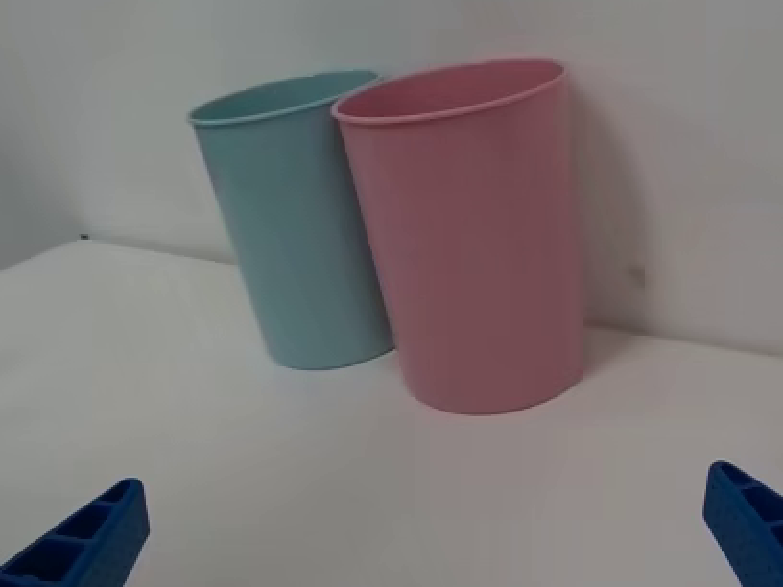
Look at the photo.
Compared with the pink bin at (469, 208), which side is the light blue bin at (281, 179) on in the image, left or right?
left

Is the pink bin at (469, 208) too wide to go between the gripper's fingers at their full opening of 68 millimetres?
yep

